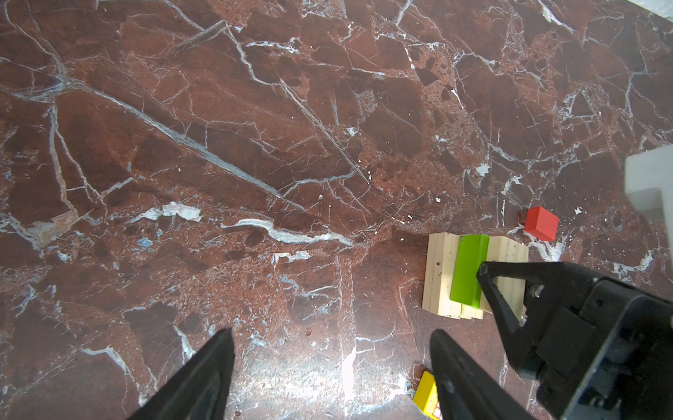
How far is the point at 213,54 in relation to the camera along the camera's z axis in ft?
0.799

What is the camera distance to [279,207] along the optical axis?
236mm

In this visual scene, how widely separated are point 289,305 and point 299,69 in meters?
0.231

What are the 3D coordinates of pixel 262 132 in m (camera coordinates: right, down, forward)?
(-0.075, -0.074, 0.244)

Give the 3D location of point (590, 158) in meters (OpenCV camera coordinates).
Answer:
(0.372, -0.071, 0.355)

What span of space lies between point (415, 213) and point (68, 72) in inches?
13.89

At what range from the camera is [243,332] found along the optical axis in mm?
213

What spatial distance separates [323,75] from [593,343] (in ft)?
0.935

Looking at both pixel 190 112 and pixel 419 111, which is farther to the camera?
pixel 419 111

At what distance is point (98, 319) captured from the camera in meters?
0.190

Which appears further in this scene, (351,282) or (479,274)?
(351,282)

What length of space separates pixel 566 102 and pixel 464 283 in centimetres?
34.1

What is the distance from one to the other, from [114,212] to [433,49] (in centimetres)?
38.8

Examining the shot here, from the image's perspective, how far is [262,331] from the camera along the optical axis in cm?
21.7

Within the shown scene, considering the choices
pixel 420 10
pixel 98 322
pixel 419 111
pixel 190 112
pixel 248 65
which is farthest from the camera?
pixel 420 10

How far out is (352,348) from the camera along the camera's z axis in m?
0.233

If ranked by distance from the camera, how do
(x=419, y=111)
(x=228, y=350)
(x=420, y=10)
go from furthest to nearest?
(x=420, y=10) → (x=419, y=111) → (x=228, y=350)

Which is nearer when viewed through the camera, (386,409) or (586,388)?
(586,388)

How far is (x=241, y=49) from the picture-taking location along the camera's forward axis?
251mm

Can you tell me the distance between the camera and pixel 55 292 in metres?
0.186

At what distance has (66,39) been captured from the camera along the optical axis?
21.3 centimetres

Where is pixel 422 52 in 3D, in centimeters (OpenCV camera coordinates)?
(11.1, -19.0, 30.9)

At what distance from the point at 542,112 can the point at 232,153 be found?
41.8 centimetres
